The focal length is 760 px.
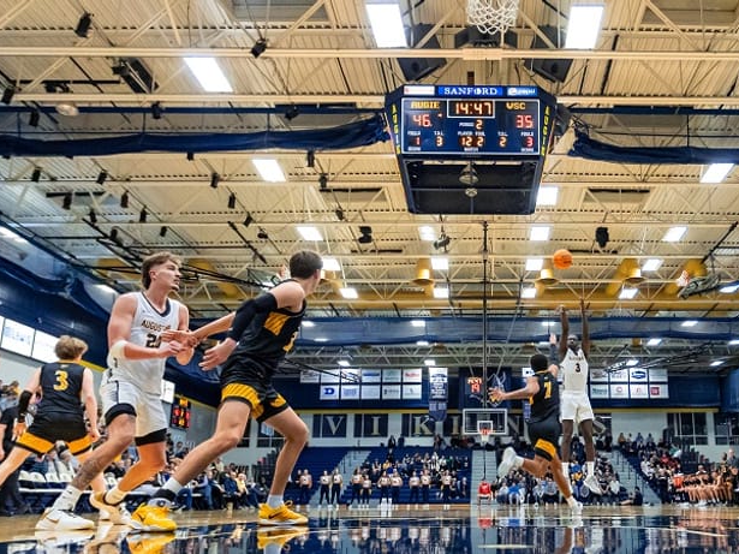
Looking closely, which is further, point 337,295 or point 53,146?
point 337,295

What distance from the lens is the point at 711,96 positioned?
11153 millimetres

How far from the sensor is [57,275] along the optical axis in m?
19.8

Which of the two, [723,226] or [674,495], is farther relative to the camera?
[674,495]

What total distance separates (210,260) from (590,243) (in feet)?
35.0

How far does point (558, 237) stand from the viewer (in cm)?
1938

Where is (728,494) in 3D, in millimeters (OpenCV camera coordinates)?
(9975, 6102, 19871)

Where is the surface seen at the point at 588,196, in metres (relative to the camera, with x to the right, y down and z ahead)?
(4.96, -1.84, 16.76)

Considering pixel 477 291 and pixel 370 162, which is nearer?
pixel 370 162

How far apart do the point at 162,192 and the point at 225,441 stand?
14.3 meters

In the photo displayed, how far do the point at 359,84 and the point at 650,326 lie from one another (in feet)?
42.4

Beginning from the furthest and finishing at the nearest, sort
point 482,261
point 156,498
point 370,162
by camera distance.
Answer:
point 482,261
point 370,162
point 156,498

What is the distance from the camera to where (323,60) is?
39.6 ft

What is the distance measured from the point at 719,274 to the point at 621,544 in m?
20.1

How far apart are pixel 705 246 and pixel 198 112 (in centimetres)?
1309

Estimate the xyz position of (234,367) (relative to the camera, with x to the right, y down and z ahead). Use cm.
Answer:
(-76, 53, 467)

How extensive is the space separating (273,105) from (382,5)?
15.5ft

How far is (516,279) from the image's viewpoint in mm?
22709

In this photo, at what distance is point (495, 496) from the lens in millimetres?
25352

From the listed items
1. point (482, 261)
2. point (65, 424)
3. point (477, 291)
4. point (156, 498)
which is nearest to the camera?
point (156, 498)

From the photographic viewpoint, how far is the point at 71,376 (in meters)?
6.74

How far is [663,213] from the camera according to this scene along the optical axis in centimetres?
1681

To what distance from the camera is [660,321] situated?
71.1ft
